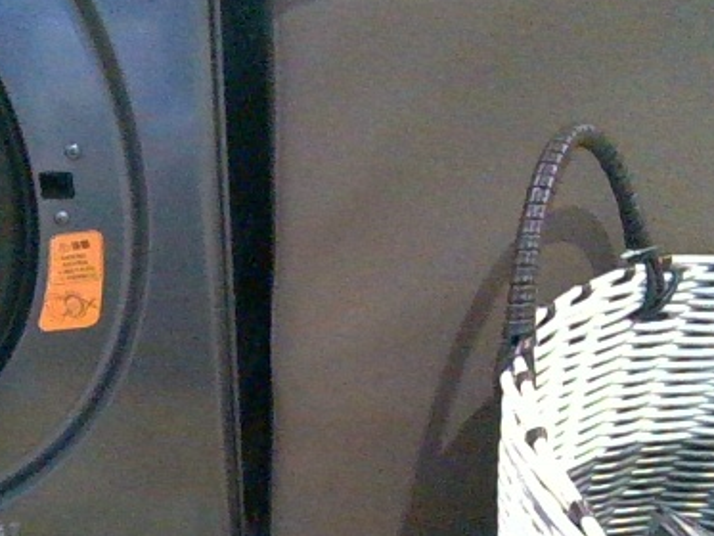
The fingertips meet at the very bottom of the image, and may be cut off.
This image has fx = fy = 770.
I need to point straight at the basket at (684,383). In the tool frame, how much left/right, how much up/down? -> right 0.245 m; down 0.162 m
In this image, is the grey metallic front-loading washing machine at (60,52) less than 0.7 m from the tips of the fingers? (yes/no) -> yes
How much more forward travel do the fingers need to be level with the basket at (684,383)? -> ~0.303 m
